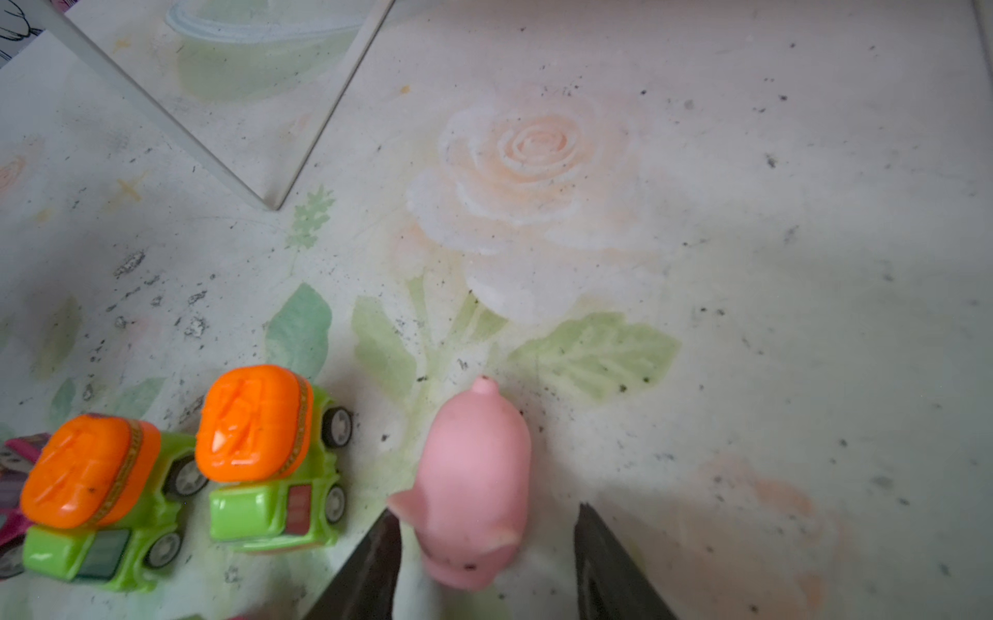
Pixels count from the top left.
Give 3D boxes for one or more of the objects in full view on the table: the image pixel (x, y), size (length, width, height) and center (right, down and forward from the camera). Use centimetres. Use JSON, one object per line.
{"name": "green orange toy truck", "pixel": [266, 431], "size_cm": [4.3, 2.3, 3.9], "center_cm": [-6.2, 4.2, 10.0]}

